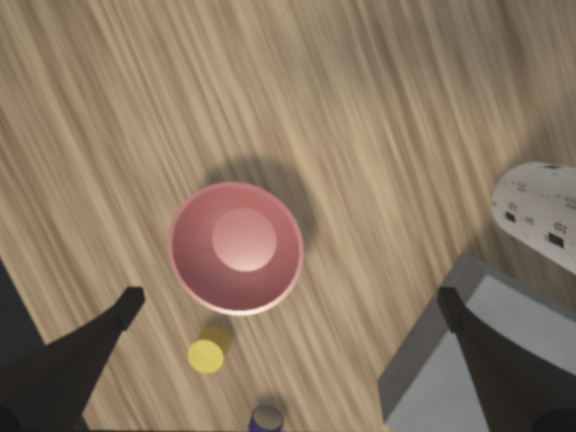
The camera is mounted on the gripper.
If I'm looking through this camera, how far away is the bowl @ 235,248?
about 0.295 metres
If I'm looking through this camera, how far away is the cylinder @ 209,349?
about 0.295 metres
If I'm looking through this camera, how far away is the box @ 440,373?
about 0.248 metres
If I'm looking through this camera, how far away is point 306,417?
about 0.323 metres
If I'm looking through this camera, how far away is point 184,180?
about 0.293 metres
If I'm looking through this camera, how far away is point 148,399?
about 0.339 metres
